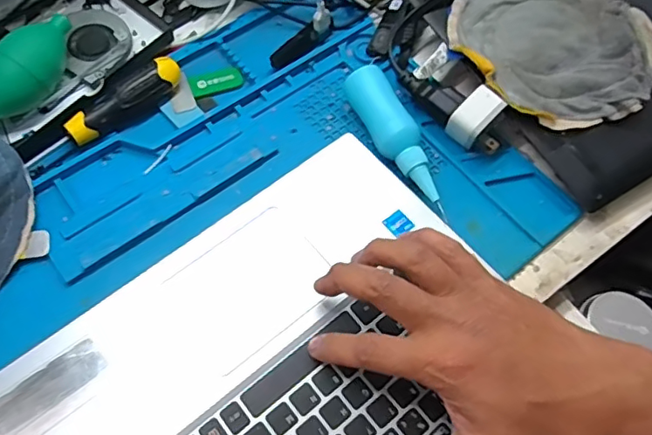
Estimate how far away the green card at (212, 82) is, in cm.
46.0
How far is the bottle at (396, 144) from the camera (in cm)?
41.9
